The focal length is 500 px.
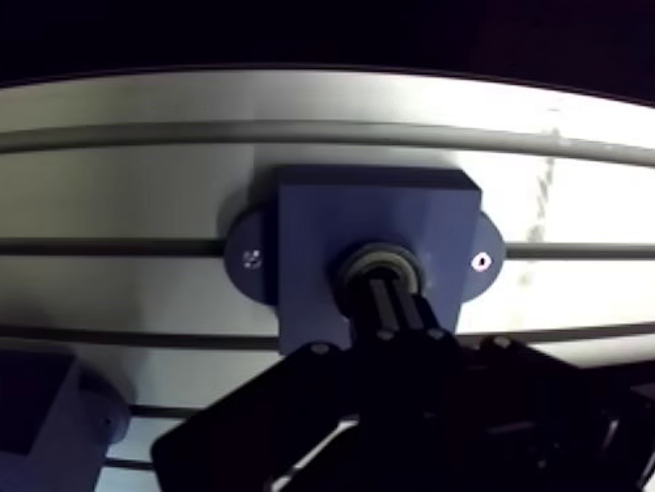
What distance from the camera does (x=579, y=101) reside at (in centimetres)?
18.8

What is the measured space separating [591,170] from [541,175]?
27 millimetres

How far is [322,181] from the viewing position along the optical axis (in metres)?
0.176

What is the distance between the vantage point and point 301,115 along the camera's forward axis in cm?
18.6

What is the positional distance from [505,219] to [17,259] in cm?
22.4

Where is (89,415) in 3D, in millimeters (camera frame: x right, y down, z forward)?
(-124, 90, 232)

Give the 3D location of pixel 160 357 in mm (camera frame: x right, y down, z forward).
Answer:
(-82, 55, 233)

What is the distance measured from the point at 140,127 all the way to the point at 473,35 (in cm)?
13.8

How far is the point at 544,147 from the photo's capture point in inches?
7.94

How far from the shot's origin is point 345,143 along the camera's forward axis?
193mm

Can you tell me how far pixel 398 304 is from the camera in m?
0.157

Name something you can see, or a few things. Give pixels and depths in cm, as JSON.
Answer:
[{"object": "bearing", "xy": [385, 261], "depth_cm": 18.1}]

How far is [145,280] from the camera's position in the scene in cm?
21.3

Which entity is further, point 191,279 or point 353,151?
point 191,279

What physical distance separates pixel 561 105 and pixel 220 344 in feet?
0.623

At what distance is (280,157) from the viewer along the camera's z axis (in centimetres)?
19.2

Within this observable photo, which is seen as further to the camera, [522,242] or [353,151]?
[522,242]
